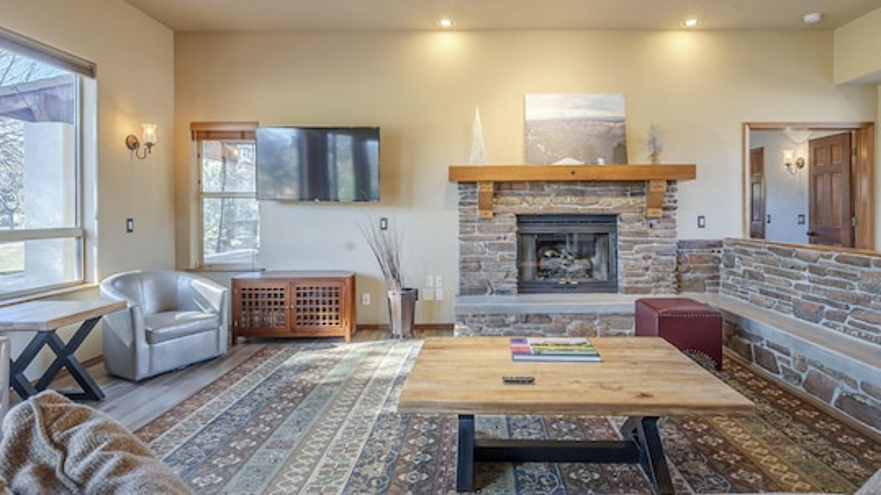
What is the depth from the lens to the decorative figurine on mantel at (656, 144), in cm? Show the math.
Edge pixels: (653, 124), (653, 164)
True size across the line of sight ≈ 39.5 cm
Apparent size = 164 − 124 = 40 px
Focal length ≈ 430 px
Depth = focal length × true size ÷ apparent size = 430 × 39.5 ÷ 40 = 424.6 cm
